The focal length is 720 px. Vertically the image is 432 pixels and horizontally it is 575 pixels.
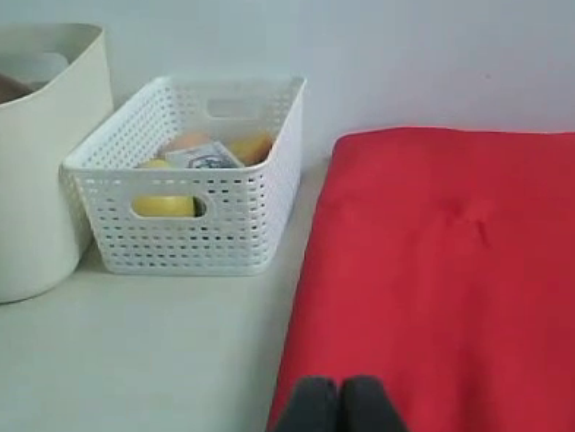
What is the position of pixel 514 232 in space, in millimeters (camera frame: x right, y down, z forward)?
(170, 12, 532)

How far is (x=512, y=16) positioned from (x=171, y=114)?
319 mm

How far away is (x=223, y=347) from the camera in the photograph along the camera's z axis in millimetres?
454

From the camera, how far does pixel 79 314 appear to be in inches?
19.74

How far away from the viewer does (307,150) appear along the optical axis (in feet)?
2.307

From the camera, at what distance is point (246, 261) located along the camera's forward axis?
0.520 metres

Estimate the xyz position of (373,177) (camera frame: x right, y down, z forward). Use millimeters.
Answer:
(73, -32, 602)

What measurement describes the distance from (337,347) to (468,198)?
218 millimetres

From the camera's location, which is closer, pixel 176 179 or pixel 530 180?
pixel 176 179

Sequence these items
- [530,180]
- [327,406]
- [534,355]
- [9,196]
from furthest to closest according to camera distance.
[530,180]
[9,196]
[534,355]
[327,406]

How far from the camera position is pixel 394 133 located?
0.665 m

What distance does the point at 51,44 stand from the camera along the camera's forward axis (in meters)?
0.664

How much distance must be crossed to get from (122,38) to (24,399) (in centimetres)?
36.2

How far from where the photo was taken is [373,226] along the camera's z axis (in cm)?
54.4

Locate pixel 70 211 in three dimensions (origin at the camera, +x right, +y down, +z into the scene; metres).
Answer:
(-0.154, -0.003, 0.528)

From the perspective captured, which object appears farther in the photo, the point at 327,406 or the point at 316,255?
the point at 316,255

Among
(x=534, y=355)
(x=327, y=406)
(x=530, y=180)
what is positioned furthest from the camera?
(x=530, y=180)

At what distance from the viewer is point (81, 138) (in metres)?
0.546

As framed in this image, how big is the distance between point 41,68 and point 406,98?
1.101ft

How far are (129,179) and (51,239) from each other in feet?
0.243

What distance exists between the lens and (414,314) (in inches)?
17.71

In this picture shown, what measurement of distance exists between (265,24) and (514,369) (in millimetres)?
386

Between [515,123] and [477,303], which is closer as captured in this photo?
[477,303]
